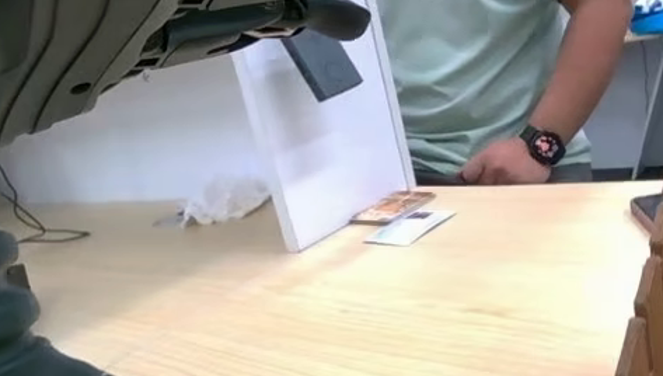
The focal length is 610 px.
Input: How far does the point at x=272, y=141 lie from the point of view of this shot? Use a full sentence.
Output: The depth of the point at x=272, y=141 is 0.568 m.
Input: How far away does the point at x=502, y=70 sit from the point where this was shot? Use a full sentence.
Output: The scene depth at the point at x=502, y=70 is 0.874 m.
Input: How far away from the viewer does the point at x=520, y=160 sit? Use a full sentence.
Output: The depth of the point at x=520, y=160 is 0.815 m.
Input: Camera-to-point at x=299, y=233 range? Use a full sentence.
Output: The point at x=299, y=233 sits 0.592 m from the camera.
